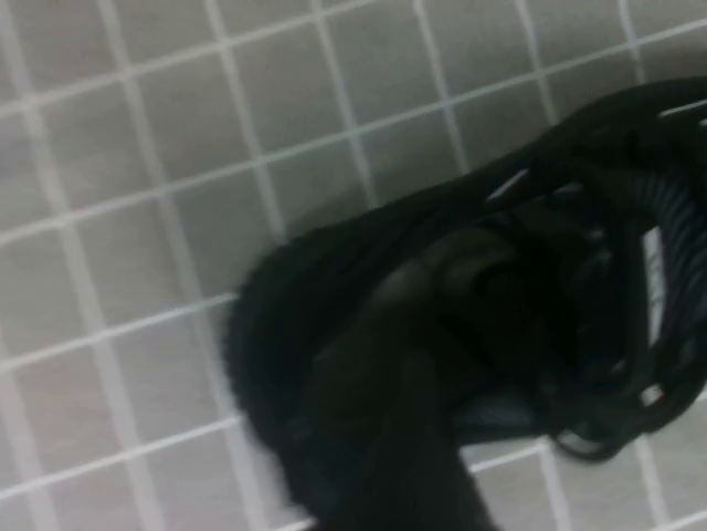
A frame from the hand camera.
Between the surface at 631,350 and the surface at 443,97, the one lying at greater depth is the surface at 443,97.
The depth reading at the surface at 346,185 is 26.8 cm.
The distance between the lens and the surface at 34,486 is 26.2 cm.
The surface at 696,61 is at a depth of 27.5 cm.
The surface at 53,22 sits 26.3 cm from the camera.
